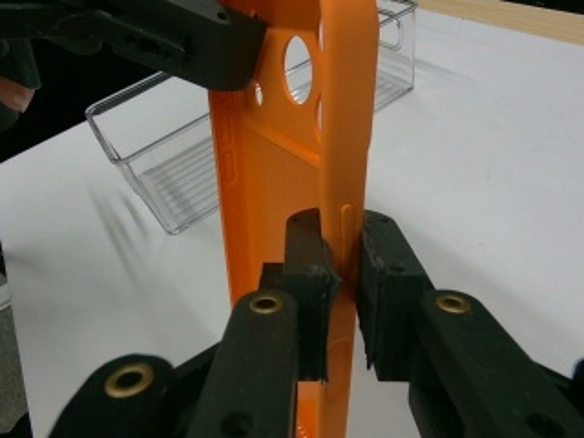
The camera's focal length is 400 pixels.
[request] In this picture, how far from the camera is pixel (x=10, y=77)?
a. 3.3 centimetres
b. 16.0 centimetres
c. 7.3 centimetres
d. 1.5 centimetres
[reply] b. 16.0 centimetres
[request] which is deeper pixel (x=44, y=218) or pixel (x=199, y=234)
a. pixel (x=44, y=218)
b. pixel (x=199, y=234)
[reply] a. pixel (x=44, y=218)
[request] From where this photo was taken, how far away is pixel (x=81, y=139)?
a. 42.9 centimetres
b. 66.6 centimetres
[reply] a. 42.9 centimetres
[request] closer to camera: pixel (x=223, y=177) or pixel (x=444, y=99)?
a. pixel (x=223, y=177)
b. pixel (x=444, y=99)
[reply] a. pixel (x=223, y=177)
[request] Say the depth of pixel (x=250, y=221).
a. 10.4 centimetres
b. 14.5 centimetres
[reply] b. 14.5 centimetres
